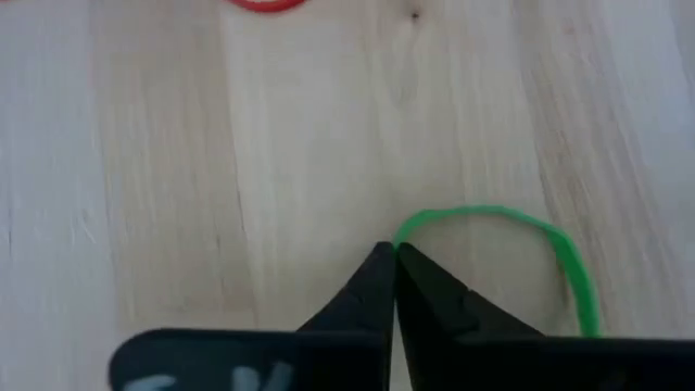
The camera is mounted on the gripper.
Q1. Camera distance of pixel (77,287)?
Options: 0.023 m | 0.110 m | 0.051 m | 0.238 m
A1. 0.110 m

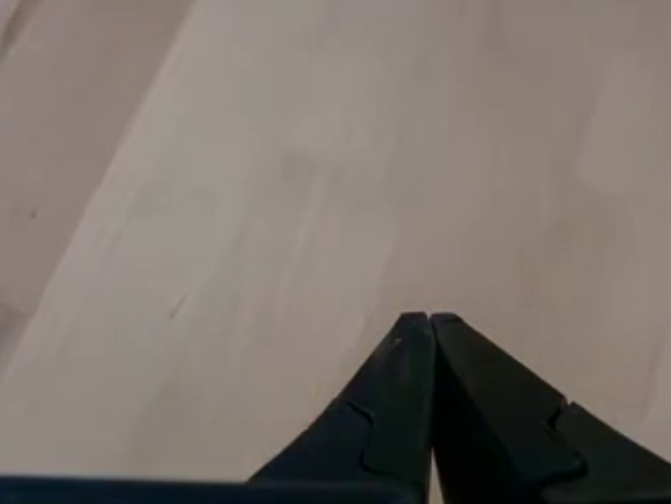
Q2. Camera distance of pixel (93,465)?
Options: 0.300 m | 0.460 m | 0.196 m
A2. 0.196 m

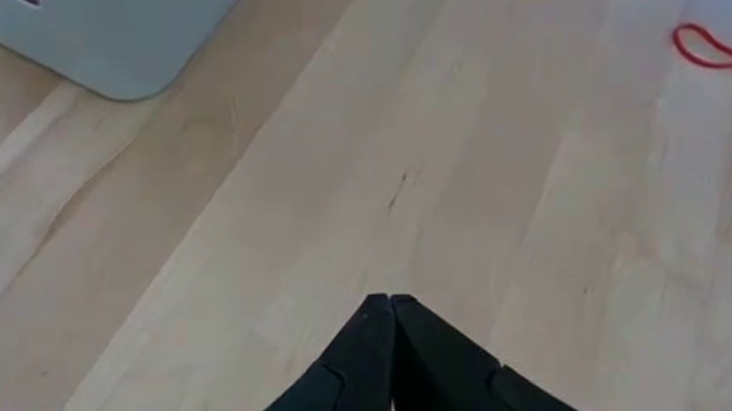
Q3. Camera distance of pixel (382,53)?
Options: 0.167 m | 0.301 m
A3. 0.301 m

